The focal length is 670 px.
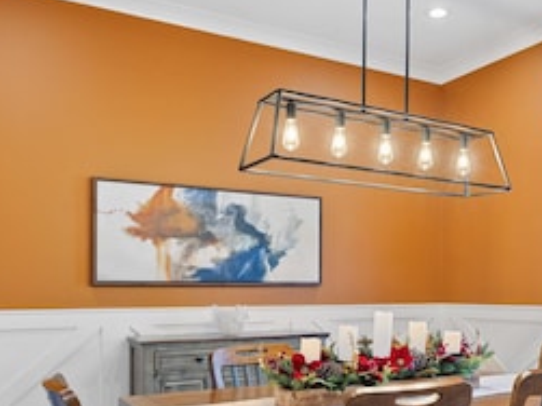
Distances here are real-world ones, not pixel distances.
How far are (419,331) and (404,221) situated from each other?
9.02 ft

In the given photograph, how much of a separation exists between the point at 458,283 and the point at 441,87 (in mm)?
1713

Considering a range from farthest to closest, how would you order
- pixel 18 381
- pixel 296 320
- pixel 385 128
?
pixel 296 320 > pixel 18 381 > pixel 385 128

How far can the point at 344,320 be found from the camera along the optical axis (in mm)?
5074

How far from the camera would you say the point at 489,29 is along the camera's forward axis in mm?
4909

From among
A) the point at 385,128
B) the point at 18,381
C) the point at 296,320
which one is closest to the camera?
the point at 385,128

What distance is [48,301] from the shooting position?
168 inches

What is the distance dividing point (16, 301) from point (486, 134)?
2896mm

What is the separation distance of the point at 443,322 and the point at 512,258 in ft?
2.92

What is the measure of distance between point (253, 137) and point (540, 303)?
271cm

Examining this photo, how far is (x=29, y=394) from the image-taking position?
4.14 meters

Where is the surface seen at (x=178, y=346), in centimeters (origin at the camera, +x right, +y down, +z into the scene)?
(-55, 88, 405)

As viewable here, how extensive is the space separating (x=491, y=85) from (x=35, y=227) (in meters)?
3.45

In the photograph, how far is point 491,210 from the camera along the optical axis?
509cm

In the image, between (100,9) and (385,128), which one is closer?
(385,128)

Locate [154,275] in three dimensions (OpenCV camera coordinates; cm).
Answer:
(-75, 49, 451)

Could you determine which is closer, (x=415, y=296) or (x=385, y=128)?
(x=385, y=128)

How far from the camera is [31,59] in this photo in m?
4.43

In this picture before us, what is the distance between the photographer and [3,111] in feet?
14.2

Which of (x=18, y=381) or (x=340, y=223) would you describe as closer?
(x=18, y=381)

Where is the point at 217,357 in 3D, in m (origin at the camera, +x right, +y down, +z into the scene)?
(-0.25, 0.76, 3.25)

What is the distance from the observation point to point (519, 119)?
4.91 metres

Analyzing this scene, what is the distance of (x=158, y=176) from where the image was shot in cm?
464
